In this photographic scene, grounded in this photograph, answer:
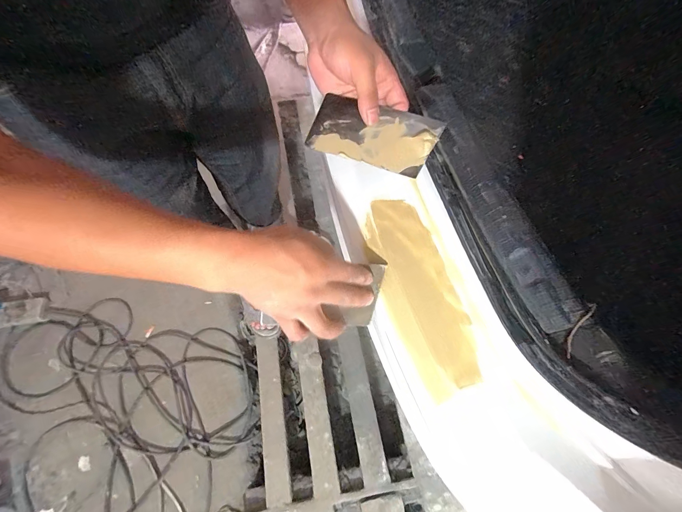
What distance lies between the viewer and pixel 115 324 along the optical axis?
98.9 cm

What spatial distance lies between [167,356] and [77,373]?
0.870ft

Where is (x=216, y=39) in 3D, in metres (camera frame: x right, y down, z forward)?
(-0.186, -0.321, 0.461)

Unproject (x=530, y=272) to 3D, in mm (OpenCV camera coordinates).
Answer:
(196, 17, 320)

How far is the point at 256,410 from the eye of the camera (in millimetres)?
918

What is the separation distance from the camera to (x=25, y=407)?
2.958ft

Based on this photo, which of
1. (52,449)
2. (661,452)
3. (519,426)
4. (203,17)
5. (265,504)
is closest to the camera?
(661,452)

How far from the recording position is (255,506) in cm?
79.1

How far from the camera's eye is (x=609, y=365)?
270 millimetres

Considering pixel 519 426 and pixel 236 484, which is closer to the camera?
pixel 519 426

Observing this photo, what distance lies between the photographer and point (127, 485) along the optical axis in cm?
83.2

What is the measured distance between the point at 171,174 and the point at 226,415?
0.71 meters

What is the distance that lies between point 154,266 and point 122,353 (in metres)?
0.92

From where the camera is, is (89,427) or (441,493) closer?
(441,493)

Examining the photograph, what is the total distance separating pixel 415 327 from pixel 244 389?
0.77 meters

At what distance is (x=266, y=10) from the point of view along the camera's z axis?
1.60m

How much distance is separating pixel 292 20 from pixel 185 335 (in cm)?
159.1

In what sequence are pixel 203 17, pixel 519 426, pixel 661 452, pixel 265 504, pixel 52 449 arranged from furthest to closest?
pixel 52 449 > pixel 265 504 > pixel 203 17 > pixel 519 426 > pixel 661 452

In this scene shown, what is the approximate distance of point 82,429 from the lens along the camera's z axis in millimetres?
879

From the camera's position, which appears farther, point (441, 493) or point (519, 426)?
point (441, 493)

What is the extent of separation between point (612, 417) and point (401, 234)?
248mm

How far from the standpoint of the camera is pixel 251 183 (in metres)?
0.73

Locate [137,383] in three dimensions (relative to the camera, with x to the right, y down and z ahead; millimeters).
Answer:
(-604, 377, 921)
